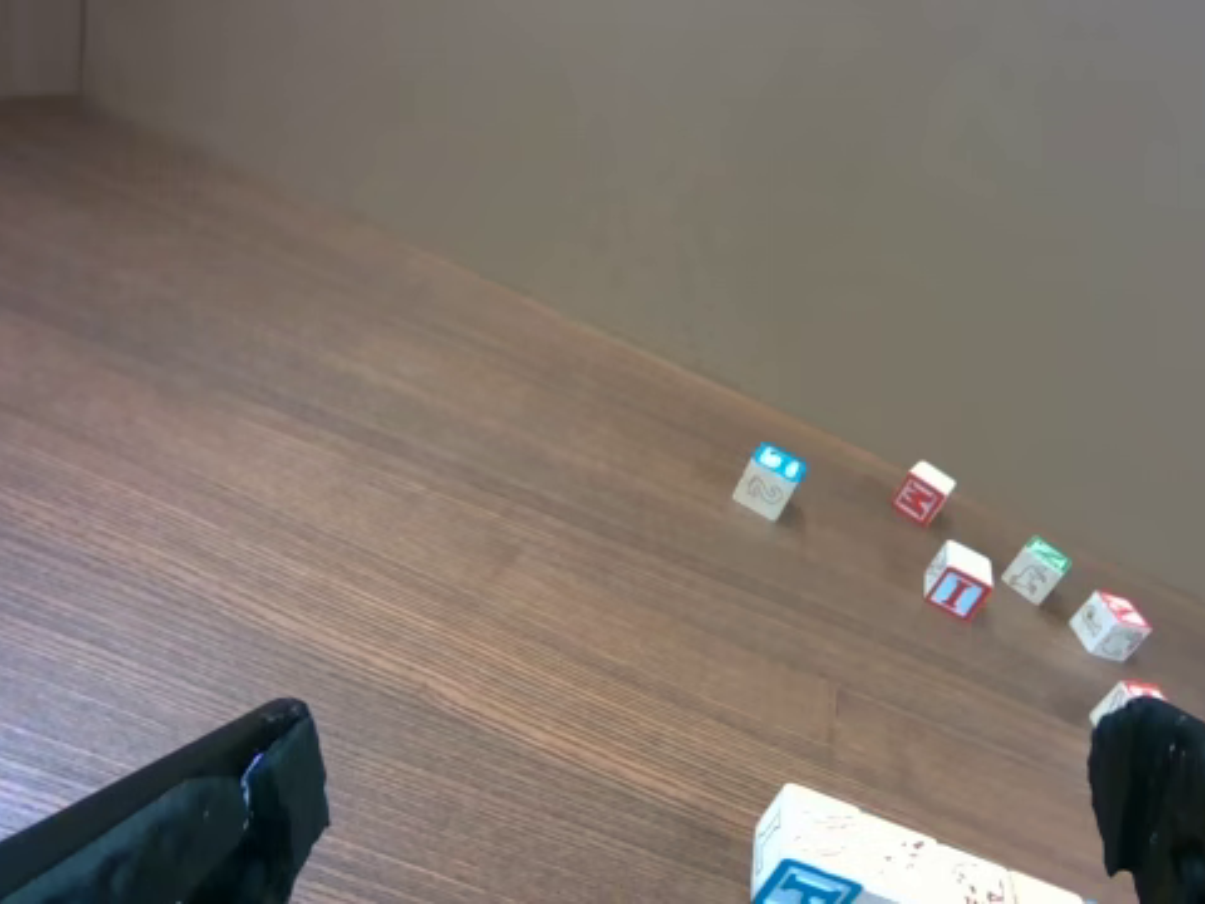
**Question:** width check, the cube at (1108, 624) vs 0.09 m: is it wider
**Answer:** no

